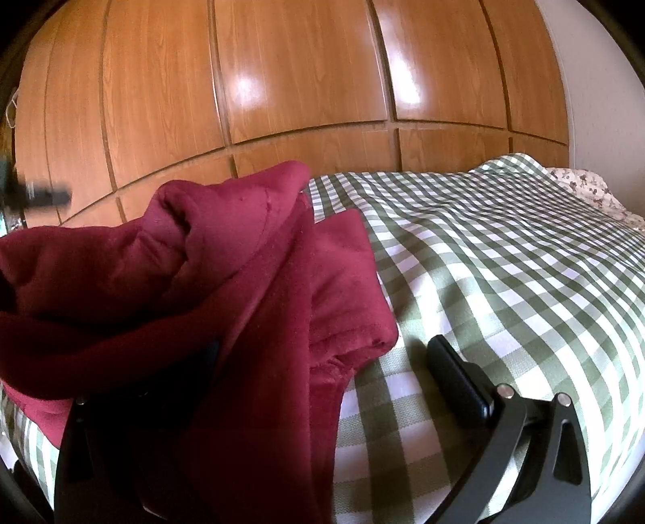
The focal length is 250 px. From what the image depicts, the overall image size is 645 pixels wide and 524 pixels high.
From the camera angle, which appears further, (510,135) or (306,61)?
(510,135)

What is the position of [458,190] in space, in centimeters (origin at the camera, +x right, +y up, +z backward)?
(23.6, 14.0, -37.4)

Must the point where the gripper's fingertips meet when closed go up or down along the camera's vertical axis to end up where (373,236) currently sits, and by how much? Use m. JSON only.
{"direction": "up", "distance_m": 0.067}

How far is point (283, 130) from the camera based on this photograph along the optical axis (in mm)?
489

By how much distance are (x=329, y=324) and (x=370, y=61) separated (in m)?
0.595

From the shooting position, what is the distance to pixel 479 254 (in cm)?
17.0

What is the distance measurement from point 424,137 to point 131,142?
0.765 metres

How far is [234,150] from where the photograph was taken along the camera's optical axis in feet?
1.646

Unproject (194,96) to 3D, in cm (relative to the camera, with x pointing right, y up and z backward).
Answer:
(-30.8, 41.0, -42.0)

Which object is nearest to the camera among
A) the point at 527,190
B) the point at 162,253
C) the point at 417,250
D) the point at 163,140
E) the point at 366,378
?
the point at 162,253

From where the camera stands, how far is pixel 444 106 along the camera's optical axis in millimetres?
465

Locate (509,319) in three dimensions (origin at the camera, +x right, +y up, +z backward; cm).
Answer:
(10.1, -2.7, -10.6)

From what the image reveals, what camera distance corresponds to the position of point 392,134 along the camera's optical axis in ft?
1.664

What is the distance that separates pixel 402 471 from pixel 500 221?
0.282 meters

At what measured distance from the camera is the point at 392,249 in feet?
0.637

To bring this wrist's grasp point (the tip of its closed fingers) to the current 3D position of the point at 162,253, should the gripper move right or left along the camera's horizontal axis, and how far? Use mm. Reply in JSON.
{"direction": "left", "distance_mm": 57}

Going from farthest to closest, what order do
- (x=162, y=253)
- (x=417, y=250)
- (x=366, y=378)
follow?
1. (x=417, y=250)
2. (x=366, y=378)
3. (x=162, y=253)

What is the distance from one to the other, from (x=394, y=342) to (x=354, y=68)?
22.94 inches

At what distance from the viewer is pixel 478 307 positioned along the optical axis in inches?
4.59

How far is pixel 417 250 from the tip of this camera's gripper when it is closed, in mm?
94

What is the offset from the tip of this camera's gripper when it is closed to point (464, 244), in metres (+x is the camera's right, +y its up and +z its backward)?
(0.112, 0.057, -0.048)

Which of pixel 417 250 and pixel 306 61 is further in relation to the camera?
pixel 306 61

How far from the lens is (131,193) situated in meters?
0.512

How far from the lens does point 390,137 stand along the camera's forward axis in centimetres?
51.1

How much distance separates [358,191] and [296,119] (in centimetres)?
26.5

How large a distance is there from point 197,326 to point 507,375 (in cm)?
12.9

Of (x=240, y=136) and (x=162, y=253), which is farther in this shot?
(x=240, y=136)
